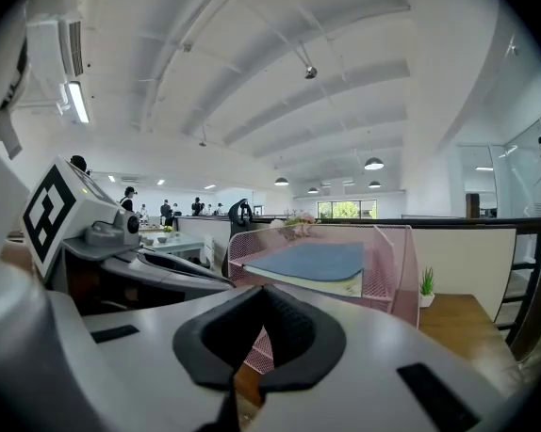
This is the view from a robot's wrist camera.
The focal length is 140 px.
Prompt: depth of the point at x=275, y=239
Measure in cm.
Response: 35.1 centimetres

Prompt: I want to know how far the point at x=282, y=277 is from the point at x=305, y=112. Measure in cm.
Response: 411.3 centimetres

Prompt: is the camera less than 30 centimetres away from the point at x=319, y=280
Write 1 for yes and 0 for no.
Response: 1

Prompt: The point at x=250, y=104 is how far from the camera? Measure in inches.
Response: 115.3 inches

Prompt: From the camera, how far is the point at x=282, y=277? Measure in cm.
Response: 16.5 centimetres

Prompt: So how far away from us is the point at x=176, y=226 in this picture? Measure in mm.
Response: 2407 millimetres

